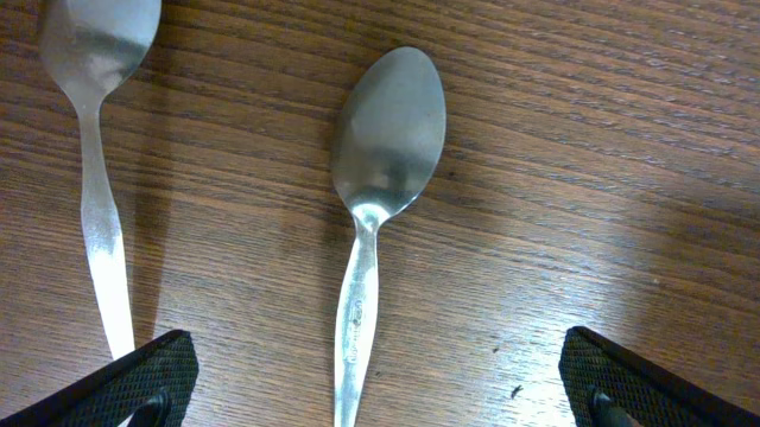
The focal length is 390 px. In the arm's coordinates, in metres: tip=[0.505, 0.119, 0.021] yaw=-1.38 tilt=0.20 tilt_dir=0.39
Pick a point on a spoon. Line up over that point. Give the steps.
Spoon: at (392, 122)
Where the gripper would land: (380, 312)
Error right in the image ≈ 0.002 m
Error up in the image ≈ 0.054 m
Image right, in the arm's axes = (cos(yaw), sin(yaw)) = (cos(-1.38), sin(-1.38)) = (0.190, -0.982)
Image up, in the arm's axes = (-sin(yaw), cos(yaw)) = (0.982, 0.190)
Move = error right × image right + error up × image up = 0.002 × (0.190, -0.982) + 0.054 × (0.982, 0.190) = (0.053, 0.008) m
New position = tip + move = (0.505, 0.119) + (0.053, 0.008) = (0.558, 0.127) m
Length of the move = √(0.053² + 0.008²) = 0.054 m
Already lined up (within 0.02 m)? 0.054 ≥ 0.02, so no
